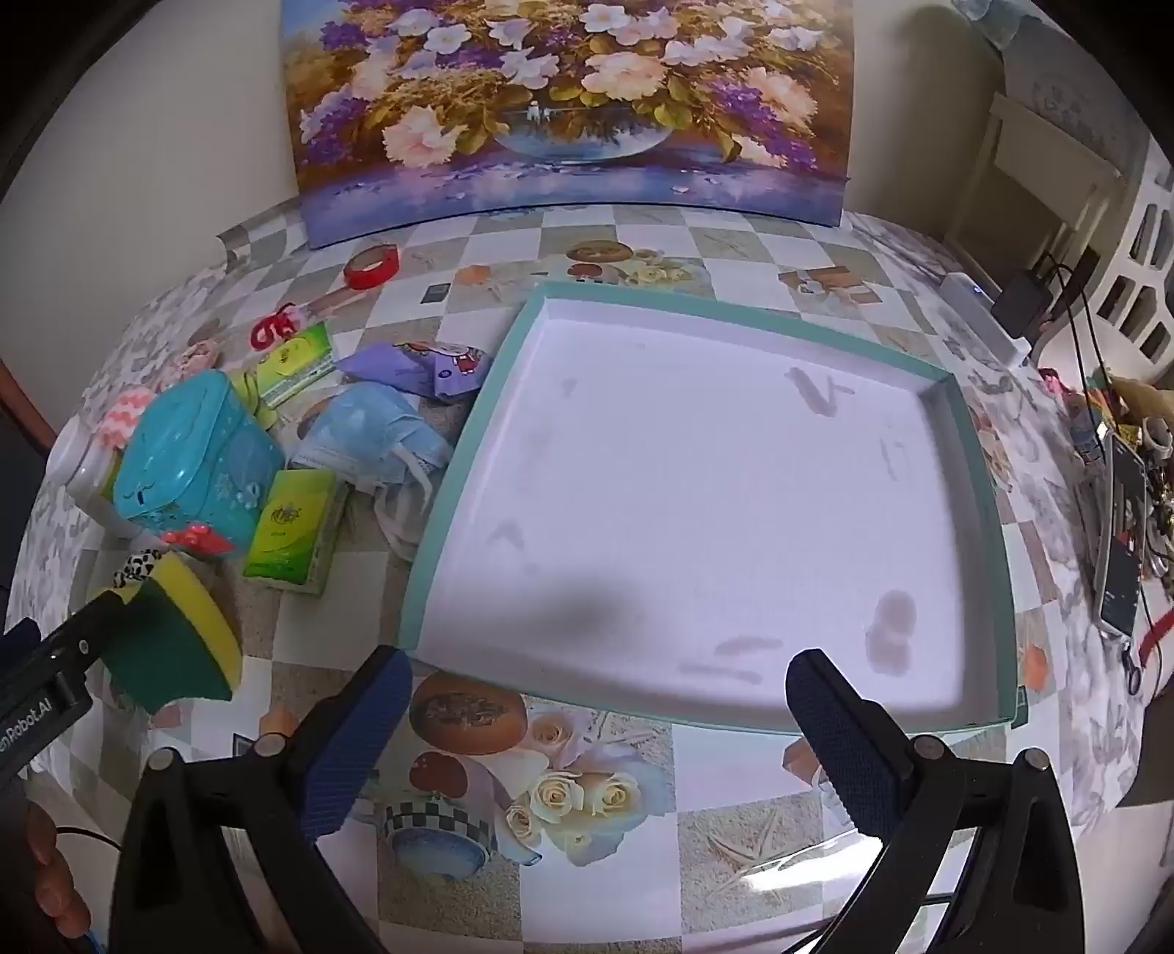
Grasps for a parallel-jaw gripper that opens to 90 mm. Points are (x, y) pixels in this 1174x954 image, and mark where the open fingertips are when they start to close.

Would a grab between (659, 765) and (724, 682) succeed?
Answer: Yes

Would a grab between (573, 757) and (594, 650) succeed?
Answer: Yes

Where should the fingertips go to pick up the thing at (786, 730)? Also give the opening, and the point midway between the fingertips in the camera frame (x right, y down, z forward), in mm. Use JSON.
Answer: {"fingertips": [[632, 757], [654, 675]], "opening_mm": 36, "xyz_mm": [20, 81, 172]}

